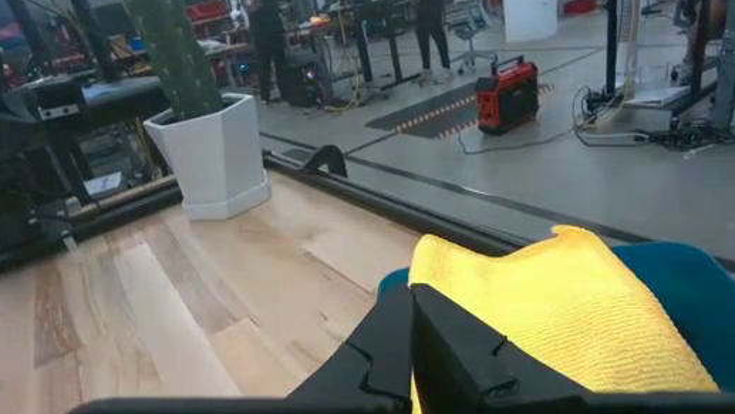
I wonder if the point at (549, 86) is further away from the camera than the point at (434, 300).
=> Yes
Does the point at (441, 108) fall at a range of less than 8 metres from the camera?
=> Yes
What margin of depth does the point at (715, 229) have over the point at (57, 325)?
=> 1.32 metres behind.
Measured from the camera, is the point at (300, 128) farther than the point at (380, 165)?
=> Yes
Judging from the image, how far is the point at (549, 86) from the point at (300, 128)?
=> Best guess: 2.22 metres.
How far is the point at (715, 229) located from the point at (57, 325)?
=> My estimate is 2.11 metres.
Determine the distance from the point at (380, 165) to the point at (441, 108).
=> About 1.23 metres, straight-line.
